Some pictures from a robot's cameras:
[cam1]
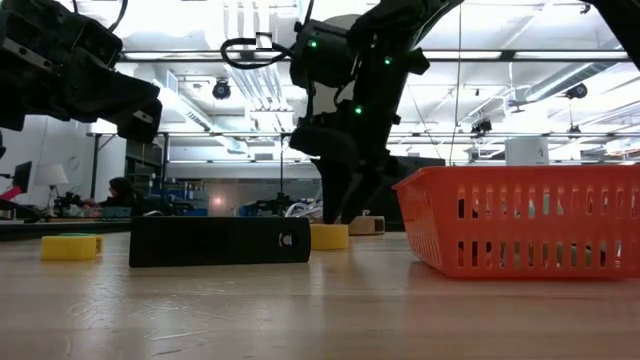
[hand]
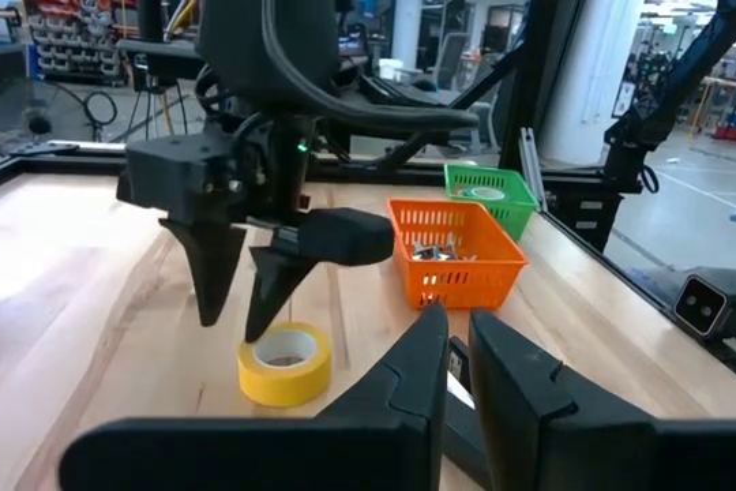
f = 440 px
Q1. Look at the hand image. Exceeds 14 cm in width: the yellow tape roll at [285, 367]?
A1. No

